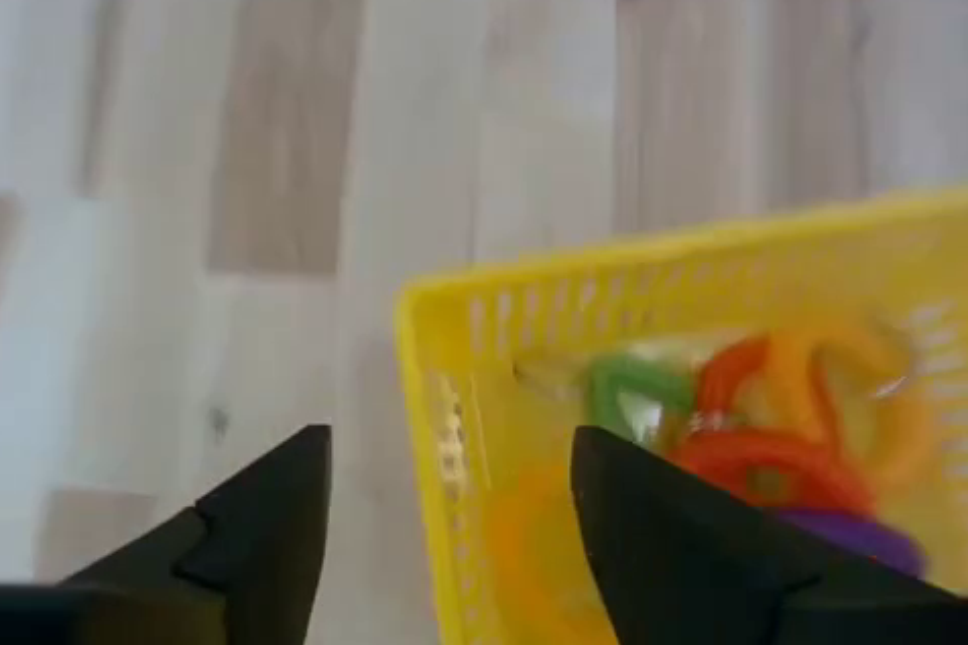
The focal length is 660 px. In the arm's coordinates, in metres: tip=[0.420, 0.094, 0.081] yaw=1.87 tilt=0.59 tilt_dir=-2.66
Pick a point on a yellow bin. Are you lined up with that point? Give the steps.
Yellow bin: pixel (928, 257)
Where the gripper would land: (460, 466)
Offset right in the picture ≈ 0.120 m
Offset up in the picture ≈ 0.052 m
Picture right, in the arm's axes = (cos(yaw), sin(yaw)) = (cos(1.87), sin(1.87)) = (-0.295, 0.956)
Picture up, in the arm's axes = (-sin(yaw), cos(yaw)) = (-0.956, -0.295)
Move = offset right × picture right + offset up × picture up = 0.120 × (-0.295, 0.956) + 0.052 × (-0.956, -0.295) = (-0.085, 0.099) m
Goal = tip + move = (0.420, 0.094) + (-0.085, 0.099) = (0.335, 0.193) m
Distance to move = √((-0.085)² + 0.099²) = 0.130 m
Lined up (within 0.02 m)? 0.130 ≥ 0.02, so no
